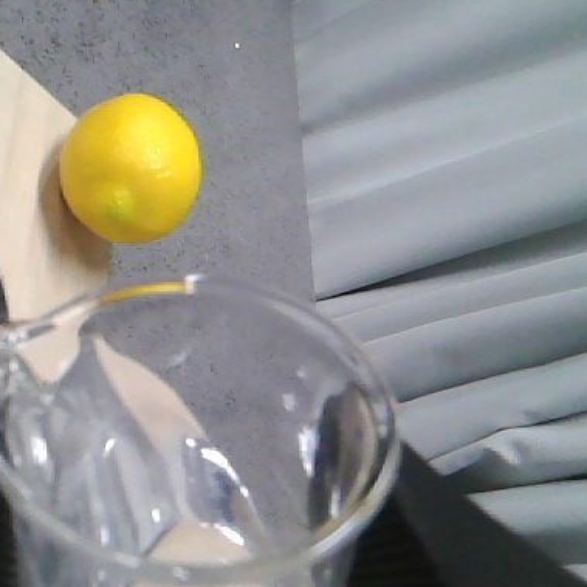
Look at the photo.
Confirm or deny: the lemon at pixel x=129, y=163 is wider than 1 inch. Yes or no?
yes
Along the viewing direction, how far away is the lemon at pixel x=129, y=163 (inches)?
13 inches
